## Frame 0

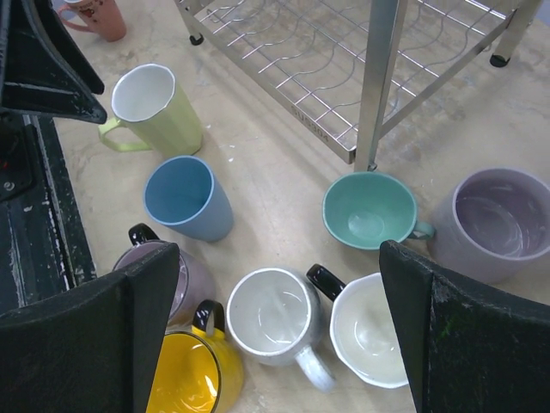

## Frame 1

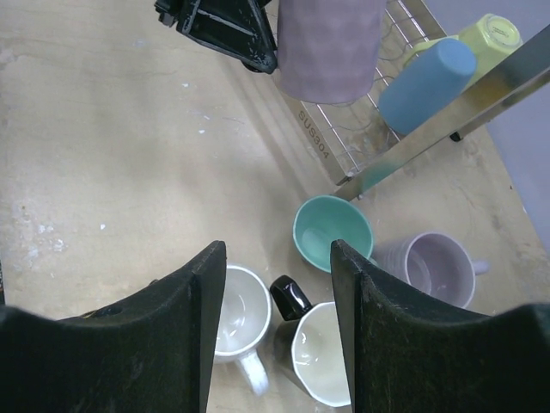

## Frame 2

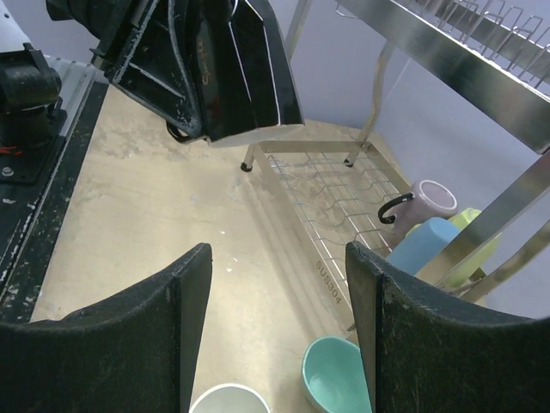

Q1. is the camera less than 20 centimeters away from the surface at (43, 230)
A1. no

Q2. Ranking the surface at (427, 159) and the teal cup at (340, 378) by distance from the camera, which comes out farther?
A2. the surface at (427, 159)

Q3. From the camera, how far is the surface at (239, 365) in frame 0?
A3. about 35.2 centimeters

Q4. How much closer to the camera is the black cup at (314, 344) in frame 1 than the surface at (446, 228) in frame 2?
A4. 7.2 centimeters

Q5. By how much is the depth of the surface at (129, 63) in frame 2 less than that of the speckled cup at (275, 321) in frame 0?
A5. 10.8 centimeters

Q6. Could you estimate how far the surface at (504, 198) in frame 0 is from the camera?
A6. about 34.4 centimeters

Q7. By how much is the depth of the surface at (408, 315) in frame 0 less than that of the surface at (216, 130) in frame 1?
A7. 32.3 centimeters

